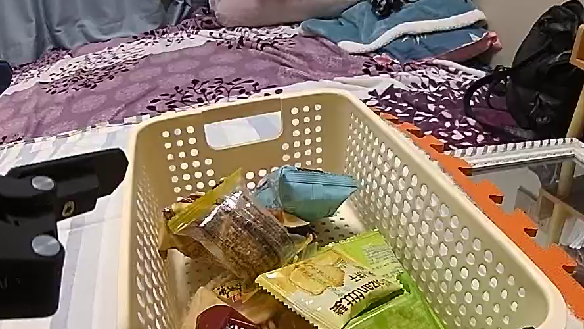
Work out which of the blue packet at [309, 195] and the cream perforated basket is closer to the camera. cream perforated basket
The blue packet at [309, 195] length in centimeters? 7.5
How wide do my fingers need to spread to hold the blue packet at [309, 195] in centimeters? 3.7
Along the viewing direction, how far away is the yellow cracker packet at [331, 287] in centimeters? 21.4
